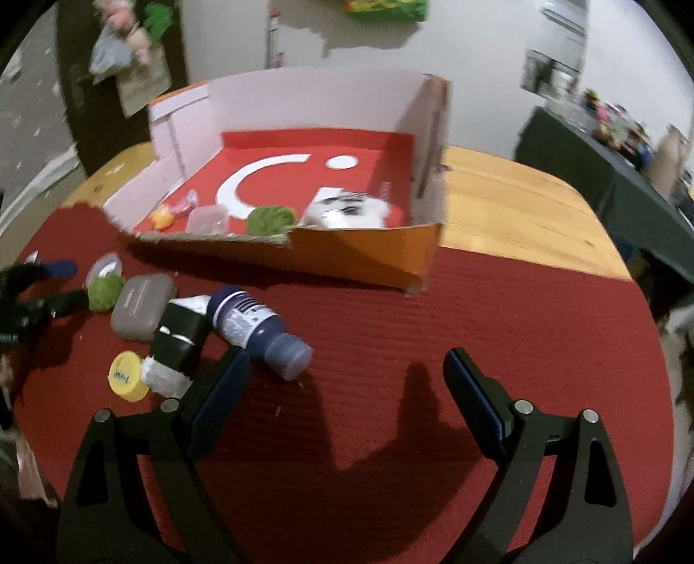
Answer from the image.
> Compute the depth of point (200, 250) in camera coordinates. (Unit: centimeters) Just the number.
15.3
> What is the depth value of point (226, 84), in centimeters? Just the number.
23.0
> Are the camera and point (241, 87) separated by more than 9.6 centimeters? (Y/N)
Y
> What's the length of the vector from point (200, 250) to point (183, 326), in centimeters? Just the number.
5.8
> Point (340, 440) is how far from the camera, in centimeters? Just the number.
10.2
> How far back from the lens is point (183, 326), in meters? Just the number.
0.115
